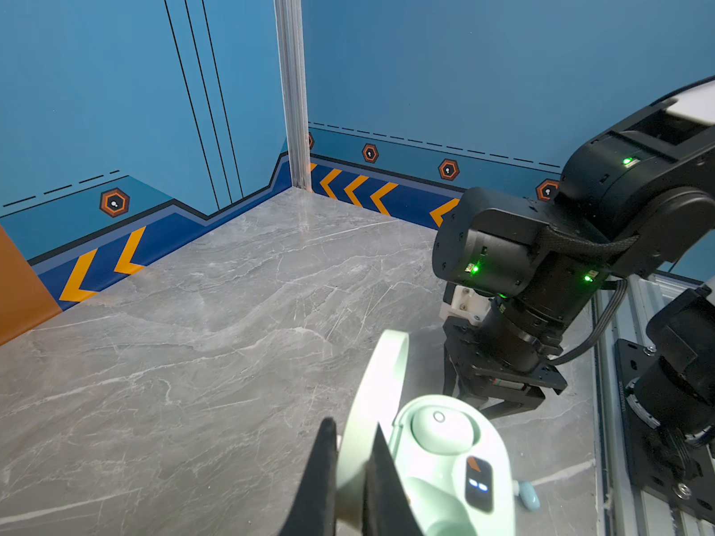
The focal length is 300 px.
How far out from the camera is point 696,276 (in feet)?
1.78

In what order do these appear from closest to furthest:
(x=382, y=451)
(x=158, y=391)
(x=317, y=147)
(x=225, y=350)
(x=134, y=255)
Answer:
(x=382, y=451) < (x=158, y=391) < (x=225, y=350) < (x=134, y=255) < (x=317, y=147)

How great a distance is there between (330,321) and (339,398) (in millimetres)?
120

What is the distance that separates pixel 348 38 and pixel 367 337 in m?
0.59

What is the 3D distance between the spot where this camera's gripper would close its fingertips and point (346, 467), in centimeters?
2.3

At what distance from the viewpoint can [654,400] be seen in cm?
34.1

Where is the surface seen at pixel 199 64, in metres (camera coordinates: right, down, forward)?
(-0.297, -0.358, 0.553)

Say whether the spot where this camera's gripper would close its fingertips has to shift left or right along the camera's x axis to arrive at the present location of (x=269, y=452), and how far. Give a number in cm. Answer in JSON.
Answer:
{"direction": "left", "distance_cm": 9.1}

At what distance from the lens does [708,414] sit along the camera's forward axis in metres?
0.31

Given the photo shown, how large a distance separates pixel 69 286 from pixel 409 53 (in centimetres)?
72.5

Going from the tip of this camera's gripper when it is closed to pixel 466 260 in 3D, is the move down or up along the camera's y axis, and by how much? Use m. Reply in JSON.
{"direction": "up", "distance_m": 0.054}

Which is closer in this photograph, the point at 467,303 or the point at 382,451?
the point at 382,451

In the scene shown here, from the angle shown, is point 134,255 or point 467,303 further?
point 134,255

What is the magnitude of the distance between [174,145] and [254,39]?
0.932ft

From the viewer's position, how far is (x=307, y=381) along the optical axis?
38.3 cm

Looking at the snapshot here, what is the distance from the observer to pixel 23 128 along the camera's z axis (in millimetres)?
386

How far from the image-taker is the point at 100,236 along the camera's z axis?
1.643 feet

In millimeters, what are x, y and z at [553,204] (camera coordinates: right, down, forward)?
(153, -47, 237)

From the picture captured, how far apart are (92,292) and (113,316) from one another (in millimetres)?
109

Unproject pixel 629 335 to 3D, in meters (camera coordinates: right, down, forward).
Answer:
(0.408, 0.095, 0.460)

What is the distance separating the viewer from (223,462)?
0.31 m

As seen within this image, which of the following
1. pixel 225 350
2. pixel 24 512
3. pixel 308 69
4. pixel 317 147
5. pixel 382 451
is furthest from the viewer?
pixel 317 147

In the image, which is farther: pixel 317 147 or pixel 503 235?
pixel 317 147

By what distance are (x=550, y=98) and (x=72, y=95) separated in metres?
0.75

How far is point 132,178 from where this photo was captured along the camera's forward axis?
1.692ft

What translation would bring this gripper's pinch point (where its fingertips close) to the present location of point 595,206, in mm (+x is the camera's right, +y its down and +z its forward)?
(160, -88, 107)

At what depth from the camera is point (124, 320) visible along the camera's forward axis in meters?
0.45
